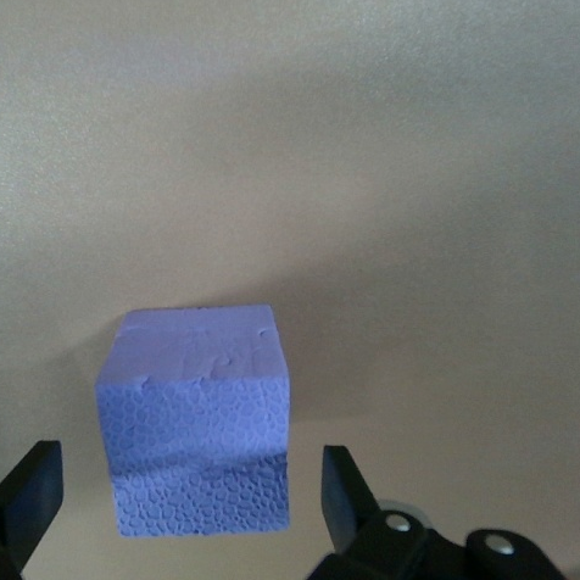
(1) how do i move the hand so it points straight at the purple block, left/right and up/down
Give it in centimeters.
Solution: 0.2 centimeters to the right, then 2.5 centimeters up.
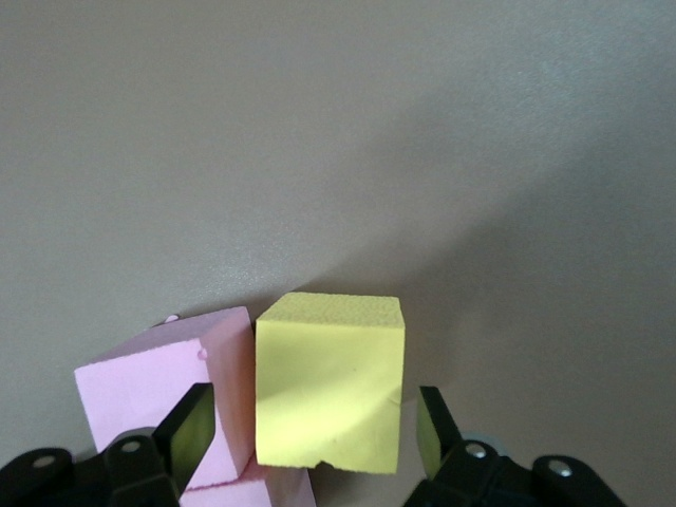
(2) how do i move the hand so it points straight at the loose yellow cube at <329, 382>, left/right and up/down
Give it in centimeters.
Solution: 0.5 centimeters to the right, then 1.2 centimeters up.
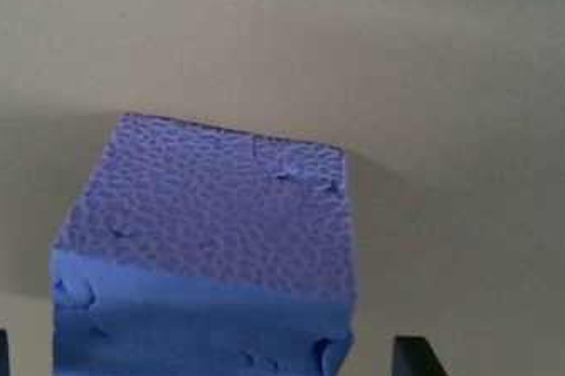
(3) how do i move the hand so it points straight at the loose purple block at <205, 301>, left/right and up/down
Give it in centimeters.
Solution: 0.3 centimeters to the right, then 3.0 centimeters up.
